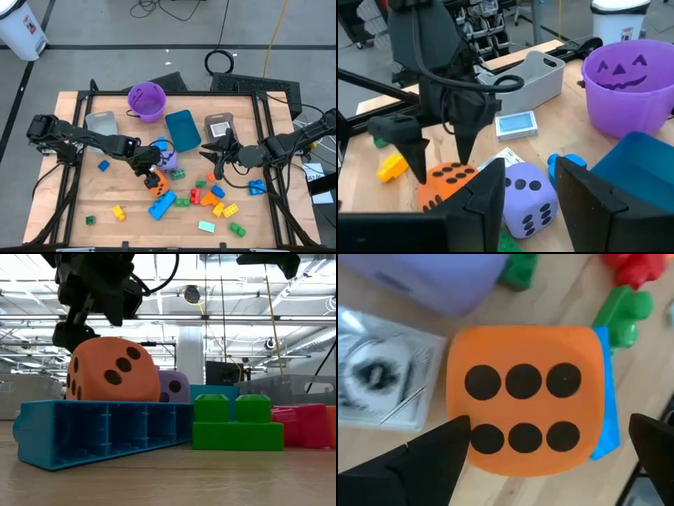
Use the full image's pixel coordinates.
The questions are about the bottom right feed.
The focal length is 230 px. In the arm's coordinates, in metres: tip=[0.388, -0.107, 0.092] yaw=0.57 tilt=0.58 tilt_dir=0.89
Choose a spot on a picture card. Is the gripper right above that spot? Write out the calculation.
Picture card: pixel (364, 374)
Going straight down, the gripper lands at: (548, 421)
Gap right in the picture ≈ -0.075 m
Gap up in the picture ≈ 0.020 m
Picture right, in the arm's axes = (cos(yaw), sin(yaw)) = (cos(0.57), sin(0.57)) = (0.842, 0.540)
Picture up, in the arm's axes = (-sin(yaw), cos(yaw)) = (-0.540, 0.842)
Move = gap right · picture right + gap up · picture up = -0.075 · (0.842, 0.540) + 0.020 · (-0.540, 0.842) = (-0.074, -0.024) m
Goal = tip + move = (0.388, -0.107) + (-0.074, -0.024) = (0.314, -0.131) m
Length of the move = √((-0.074)² + (-0.024)²) = 0.078 m
Lined up (within 0.02 m)? 0.078 ≥ 0.02, so no
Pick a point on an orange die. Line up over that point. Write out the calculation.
Orange die: pixel (526, 397)
Going straight down, the gripper lands at: (548, 421)
Gap right in the picture ≈ -0.009 m
Gap up in the picture ≈ 0.013 m
Picture right, in the arm's axes = (cos(yaw), sin(yaw)) = (cos(0.57), sin(0.57)) = (0.842, 0.540)
Picture up, in the arm's axes = (-sin(yaw), cos(yaw)) = (-0.540, 0.842)
Move = gap right · picture right + gap up · picture up = -0.009 · (0.842, 0.540) + 0.013 · (-0.540, 0.842) = (-0.015, 0.006) m
Goal = tip + move = (0.388, -0.107) + (-0.015, 0.006) = (0.373, -0.101) m
Length of the move = √((-0.015)² + 0.006²) = 0.016 m
Lined up before moving (within 0.02 m)? 0.016 < 0.02, so yes
